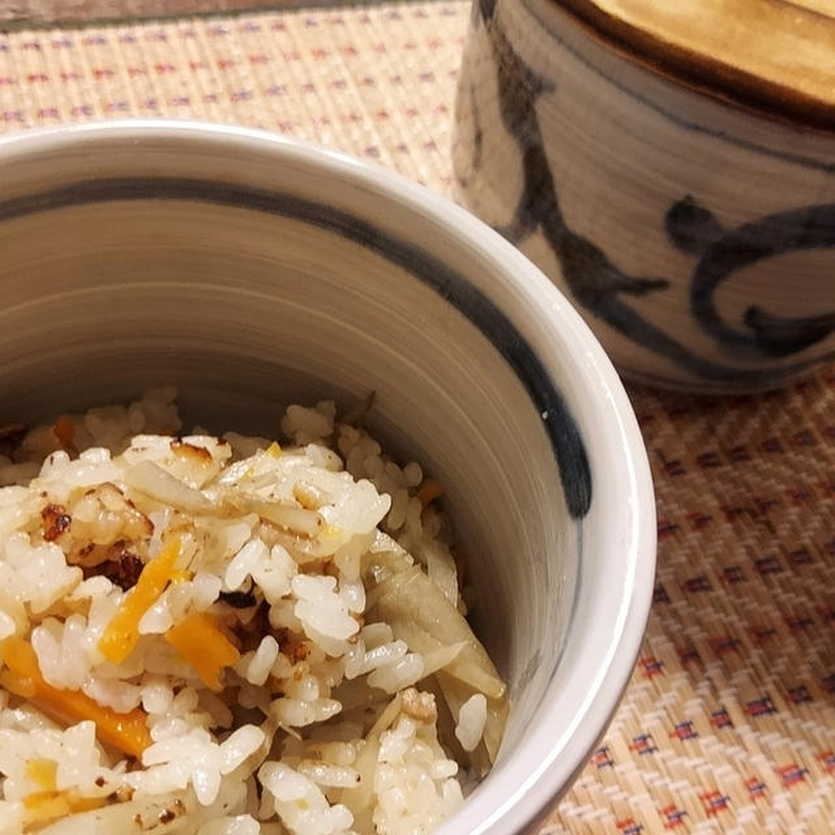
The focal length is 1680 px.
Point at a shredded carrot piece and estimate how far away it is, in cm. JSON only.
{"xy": [138, 604], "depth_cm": 24.3}
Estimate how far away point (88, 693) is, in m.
0.244
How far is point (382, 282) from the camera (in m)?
0.271
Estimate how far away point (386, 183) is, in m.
0.260
